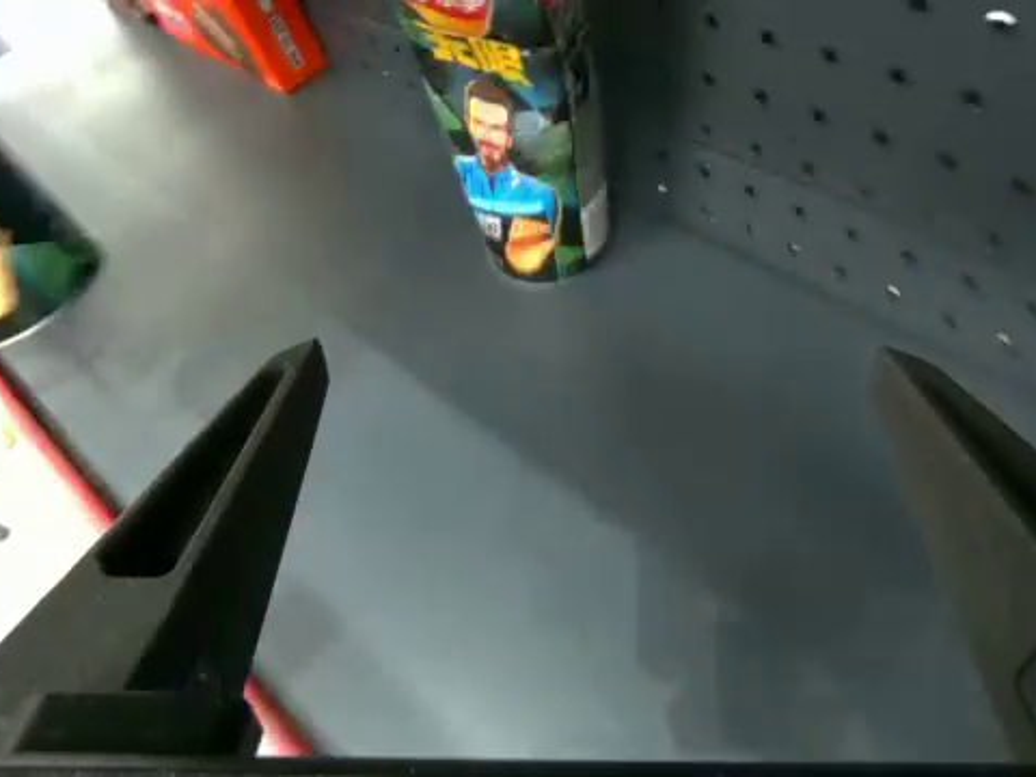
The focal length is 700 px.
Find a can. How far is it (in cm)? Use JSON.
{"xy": [503, 55], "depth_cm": 25.8}
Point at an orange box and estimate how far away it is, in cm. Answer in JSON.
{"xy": [255, 33], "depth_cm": 45.0}
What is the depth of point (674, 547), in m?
0.28
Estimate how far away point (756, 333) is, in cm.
32.5
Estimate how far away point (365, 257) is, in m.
0.40
